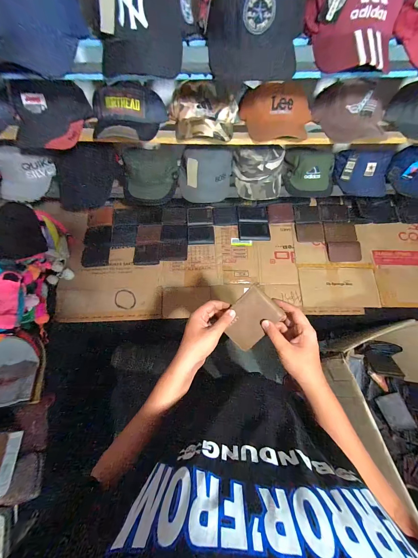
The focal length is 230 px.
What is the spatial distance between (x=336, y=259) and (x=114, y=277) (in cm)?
93.4

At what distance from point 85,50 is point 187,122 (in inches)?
9.75

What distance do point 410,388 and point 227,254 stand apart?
2.742ft

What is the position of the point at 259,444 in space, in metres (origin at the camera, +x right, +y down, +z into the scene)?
(0.059, 0.196, 0.266)

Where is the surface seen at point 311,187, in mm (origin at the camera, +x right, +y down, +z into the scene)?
(371, -330, 814)

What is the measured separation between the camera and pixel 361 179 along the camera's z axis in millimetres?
790

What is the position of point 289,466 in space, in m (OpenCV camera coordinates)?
(0.085, 0.199, 0.239)

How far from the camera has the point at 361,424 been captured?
68.3 centimetres

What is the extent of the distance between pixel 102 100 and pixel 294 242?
827mm

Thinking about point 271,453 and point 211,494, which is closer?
point 211,494

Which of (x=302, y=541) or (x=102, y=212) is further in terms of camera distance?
(x=102, y=212)

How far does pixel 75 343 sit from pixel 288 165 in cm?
103.1

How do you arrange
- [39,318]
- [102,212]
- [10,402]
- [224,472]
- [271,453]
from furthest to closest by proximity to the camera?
[102,212] > [39,318] > [10,402] > [271,453] > [224,472]

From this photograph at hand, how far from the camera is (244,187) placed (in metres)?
0.791

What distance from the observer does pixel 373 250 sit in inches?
38.74

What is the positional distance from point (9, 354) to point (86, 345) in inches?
9.53

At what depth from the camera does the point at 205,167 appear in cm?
78.9

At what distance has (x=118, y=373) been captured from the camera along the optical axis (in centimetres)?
90.7

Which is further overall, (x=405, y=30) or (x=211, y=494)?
(x=405, y=30)

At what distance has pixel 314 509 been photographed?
0.628 feet

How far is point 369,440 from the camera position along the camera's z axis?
2.171 ft

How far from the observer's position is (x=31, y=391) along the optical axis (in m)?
0.742

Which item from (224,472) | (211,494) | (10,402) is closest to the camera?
(211,494)
